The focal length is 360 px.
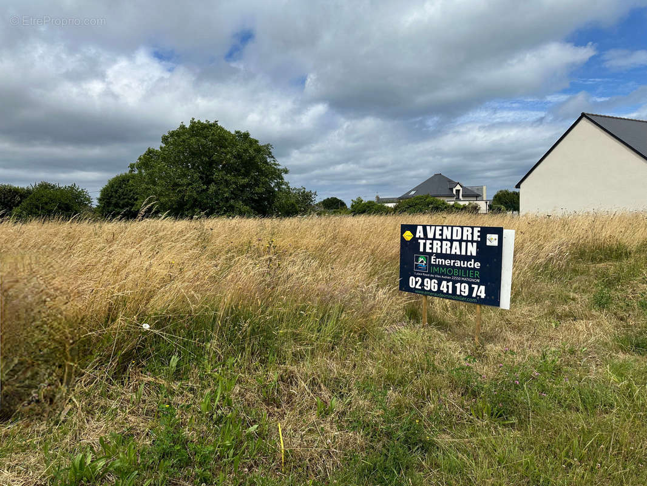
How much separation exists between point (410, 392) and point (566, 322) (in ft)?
10.6

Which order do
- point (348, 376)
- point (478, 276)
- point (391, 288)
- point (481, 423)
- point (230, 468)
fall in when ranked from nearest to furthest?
point (230, 468)
point (481, 423)
point (348, 376)
point (478, 276)
point (391, 288)

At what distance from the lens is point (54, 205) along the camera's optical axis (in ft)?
59.4

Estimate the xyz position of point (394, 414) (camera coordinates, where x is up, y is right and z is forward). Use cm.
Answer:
(-125, 52, 263)

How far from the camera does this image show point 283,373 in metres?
3.00

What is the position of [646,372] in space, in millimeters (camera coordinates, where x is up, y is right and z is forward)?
(-1216, 3040, 3387)

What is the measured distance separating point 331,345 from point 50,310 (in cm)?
230

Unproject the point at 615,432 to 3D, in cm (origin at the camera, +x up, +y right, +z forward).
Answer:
(-129, 198, 244)

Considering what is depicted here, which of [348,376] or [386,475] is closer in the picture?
[386,475]

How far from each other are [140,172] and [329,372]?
46.5m

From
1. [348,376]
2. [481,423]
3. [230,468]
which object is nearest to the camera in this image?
[230,468]

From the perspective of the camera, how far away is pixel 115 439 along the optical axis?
2164 mm

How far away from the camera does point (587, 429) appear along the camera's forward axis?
96.8 inches

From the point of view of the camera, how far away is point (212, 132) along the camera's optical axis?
2869cm

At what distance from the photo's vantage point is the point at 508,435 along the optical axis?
2459 millimetres

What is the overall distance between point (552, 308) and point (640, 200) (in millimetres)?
27669

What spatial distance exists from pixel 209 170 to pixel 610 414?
28554mm

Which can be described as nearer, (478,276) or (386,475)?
(386,475)

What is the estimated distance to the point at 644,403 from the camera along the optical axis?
2.82 meters

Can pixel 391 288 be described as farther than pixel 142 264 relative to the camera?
Yes

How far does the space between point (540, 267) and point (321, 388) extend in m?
6.45

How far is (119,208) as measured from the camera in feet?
148

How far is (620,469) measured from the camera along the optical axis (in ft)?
7.02
